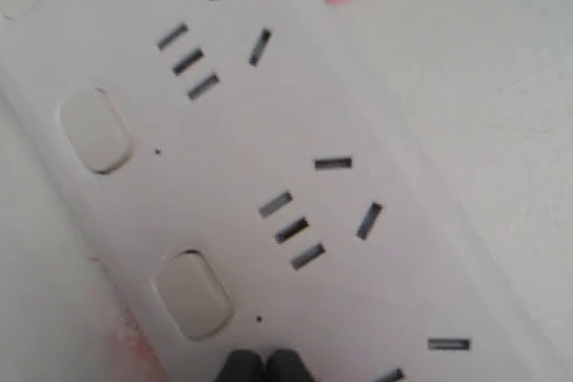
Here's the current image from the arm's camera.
Which direction, left or right, would the switches need to go to end up on the other side of the power strip as seen by the camera?
Options: left | right
right
To place a cup beside the power strip on the side away from the switches, should it go right or left of the power strip in the image?
Options: left | right
right
